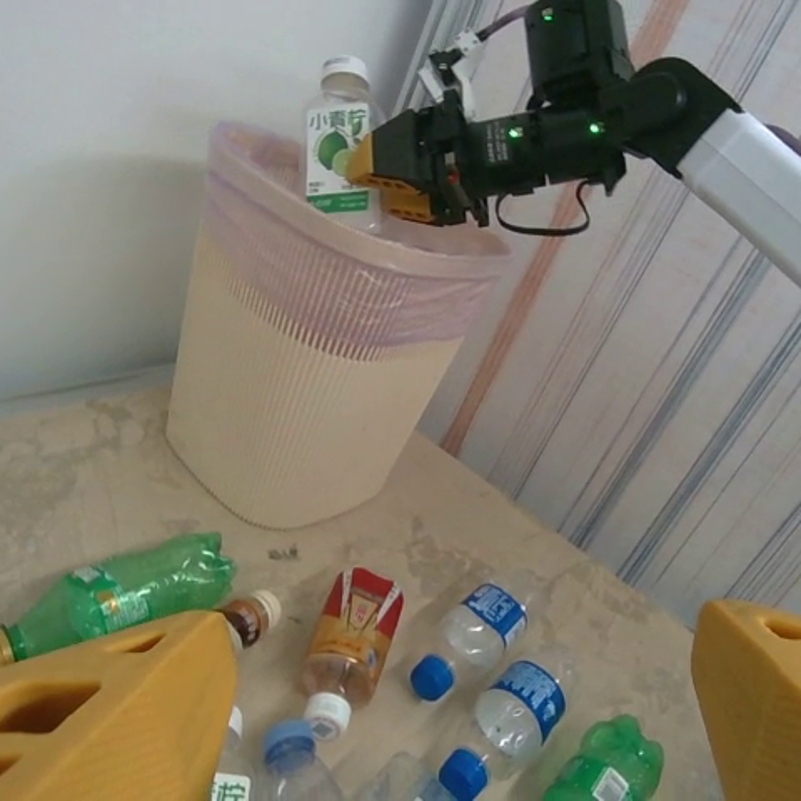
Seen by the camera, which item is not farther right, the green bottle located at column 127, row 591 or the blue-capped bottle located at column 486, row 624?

The green bottle

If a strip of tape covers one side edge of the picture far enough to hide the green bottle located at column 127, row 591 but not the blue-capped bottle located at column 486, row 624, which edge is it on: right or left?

Left

